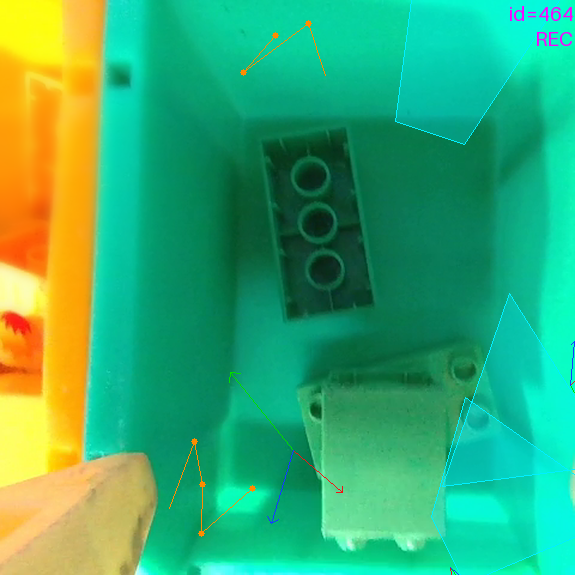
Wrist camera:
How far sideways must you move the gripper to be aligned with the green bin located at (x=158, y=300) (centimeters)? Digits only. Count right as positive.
-5.0
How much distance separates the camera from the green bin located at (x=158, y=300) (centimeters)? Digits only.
11.5
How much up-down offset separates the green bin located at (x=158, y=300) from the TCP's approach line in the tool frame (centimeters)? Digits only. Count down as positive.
-2.1
